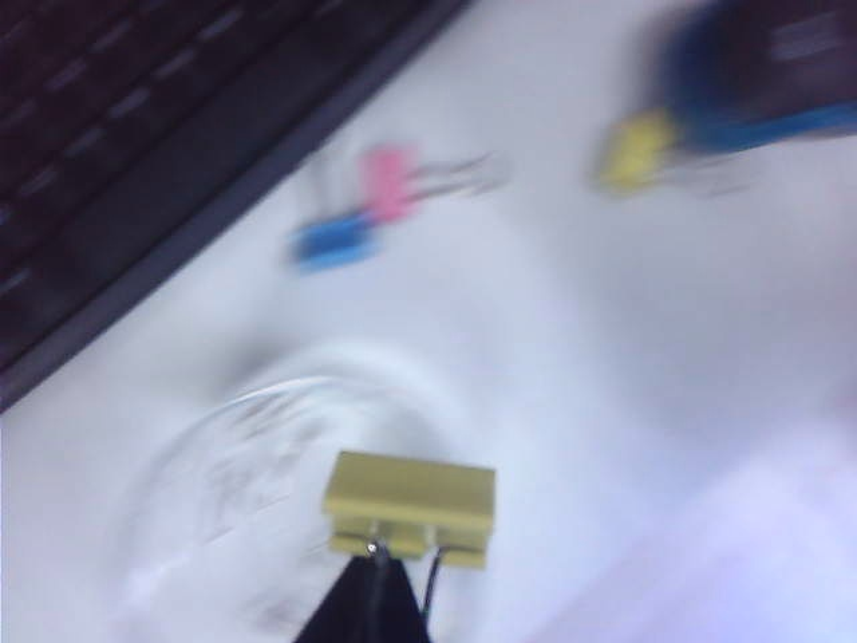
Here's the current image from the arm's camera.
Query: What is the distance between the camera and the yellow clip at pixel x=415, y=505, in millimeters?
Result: 82
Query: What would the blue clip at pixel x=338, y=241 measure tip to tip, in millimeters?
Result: 28
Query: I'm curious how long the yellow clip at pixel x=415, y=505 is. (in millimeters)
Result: 24
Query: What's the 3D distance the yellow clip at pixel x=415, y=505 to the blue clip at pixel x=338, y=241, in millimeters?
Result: 148
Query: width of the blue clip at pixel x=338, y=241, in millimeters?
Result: 16
